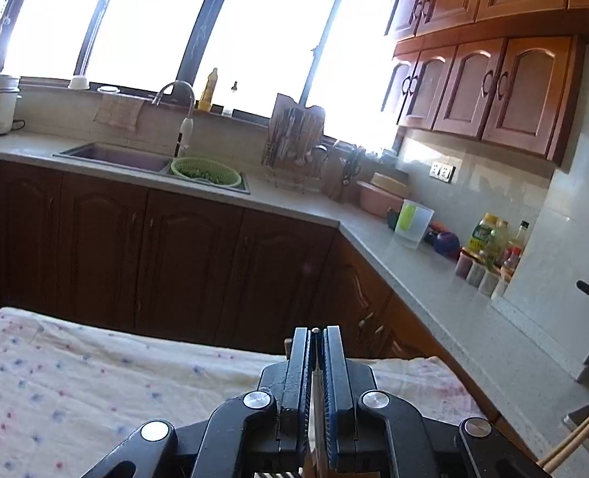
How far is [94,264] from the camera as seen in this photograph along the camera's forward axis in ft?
3.66

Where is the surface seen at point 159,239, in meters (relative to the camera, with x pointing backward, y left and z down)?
(-1.142, 0.491, -0.002)

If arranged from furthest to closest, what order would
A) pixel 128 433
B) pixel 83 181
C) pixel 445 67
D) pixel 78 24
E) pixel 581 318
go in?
pixel 78 24 → pixel 445 67 → pixel 83 181 → pixel 581 318 → pixel 128 433

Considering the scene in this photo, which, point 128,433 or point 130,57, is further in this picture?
point 130,57

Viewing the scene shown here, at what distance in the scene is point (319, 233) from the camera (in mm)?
1260

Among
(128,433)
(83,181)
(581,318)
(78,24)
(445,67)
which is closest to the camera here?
(128,433)

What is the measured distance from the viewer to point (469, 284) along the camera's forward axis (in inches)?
38.67

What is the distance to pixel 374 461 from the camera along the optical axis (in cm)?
6.1

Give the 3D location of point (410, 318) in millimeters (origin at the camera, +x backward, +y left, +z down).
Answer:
(-742, -275, 189)

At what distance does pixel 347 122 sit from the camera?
73.40 inches

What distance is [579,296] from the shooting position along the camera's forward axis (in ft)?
1.88

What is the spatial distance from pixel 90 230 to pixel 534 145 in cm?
148.5

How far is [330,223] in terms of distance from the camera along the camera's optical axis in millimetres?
1255

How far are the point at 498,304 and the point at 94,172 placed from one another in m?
1.38

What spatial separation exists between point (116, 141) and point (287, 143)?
856 mm

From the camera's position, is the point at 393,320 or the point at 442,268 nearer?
the point at 393,320

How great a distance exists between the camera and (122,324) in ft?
4.03

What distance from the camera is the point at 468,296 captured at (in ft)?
2.85

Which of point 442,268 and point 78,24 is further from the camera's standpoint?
point 78,24

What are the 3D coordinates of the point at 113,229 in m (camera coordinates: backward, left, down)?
(-1.087, 0.664, -0.042)

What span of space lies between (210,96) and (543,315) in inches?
64.00

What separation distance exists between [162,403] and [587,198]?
98.1 centimetres

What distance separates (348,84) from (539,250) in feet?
4.82
